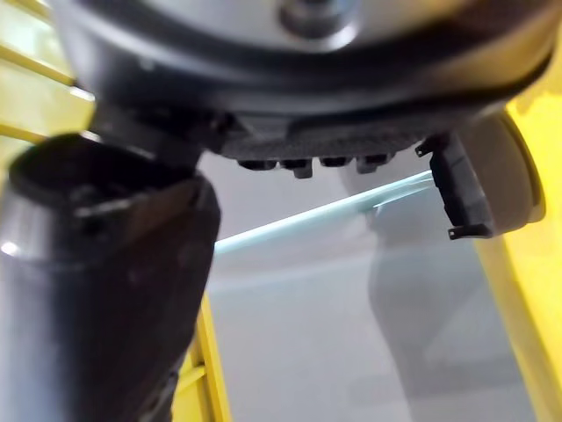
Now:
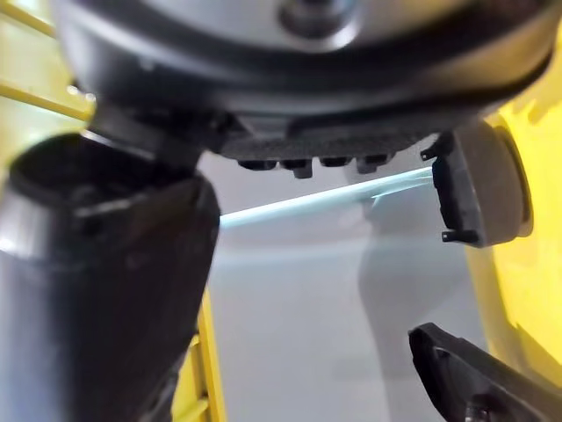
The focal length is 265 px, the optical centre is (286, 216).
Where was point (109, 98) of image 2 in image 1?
on the gripper
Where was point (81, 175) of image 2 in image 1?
on the gripper
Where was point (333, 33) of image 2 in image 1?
moved
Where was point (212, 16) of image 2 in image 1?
moved
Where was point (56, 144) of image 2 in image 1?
on the gripper
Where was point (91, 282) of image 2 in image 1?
on the gripper
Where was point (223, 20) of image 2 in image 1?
moved
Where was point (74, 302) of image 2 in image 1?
on the gripper
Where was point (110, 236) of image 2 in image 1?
on the gripper
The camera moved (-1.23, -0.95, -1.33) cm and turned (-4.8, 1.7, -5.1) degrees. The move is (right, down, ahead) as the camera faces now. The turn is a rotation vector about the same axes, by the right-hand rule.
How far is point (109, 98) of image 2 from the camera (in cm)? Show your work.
In image 1: it moves with the camera, so can't triangulate
Depth by eye ≈ 4.7 cm
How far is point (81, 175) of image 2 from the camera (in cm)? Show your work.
In image 1: it moves with the camera, so can't triangulate
Depth by eye ≈ 4.0 cm
